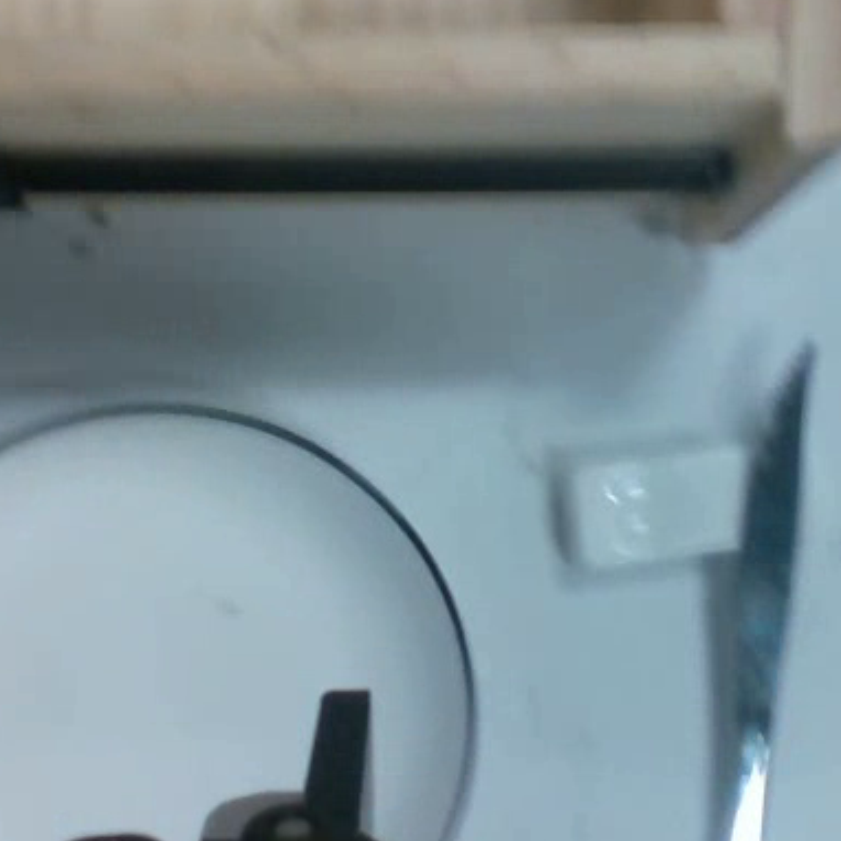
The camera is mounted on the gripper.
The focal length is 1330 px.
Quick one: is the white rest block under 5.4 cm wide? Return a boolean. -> True
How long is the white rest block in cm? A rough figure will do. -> 5
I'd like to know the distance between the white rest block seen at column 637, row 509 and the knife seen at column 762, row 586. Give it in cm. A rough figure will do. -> 4
